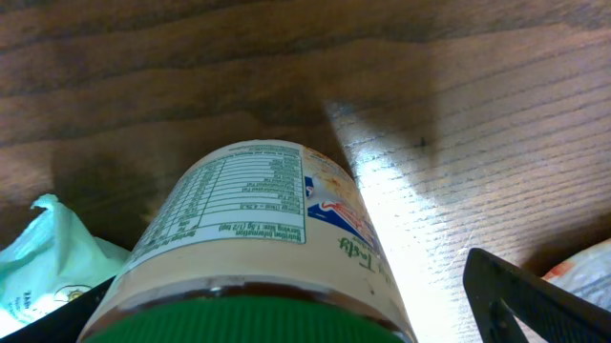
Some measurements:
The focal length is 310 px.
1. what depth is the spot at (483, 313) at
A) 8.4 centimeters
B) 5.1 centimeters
A)
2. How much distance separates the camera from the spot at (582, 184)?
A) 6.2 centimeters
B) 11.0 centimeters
B)
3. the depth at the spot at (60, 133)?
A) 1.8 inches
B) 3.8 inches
B)
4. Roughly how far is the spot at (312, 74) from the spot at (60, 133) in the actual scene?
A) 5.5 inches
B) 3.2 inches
B)
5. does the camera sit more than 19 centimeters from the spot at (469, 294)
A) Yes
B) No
B)
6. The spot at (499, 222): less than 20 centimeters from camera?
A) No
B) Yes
B)
